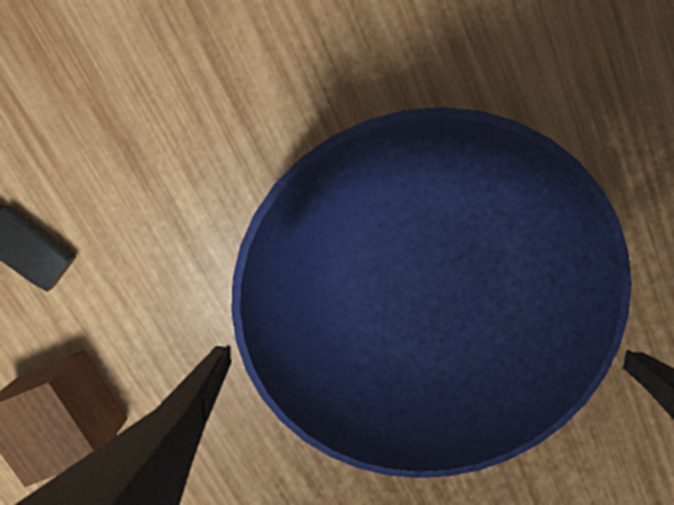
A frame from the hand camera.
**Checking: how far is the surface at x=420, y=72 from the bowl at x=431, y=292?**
Somewhere around 3.2 inches.

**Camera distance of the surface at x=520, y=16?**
6.6 inches or so.

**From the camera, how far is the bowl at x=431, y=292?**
Close to 7.5 inches.

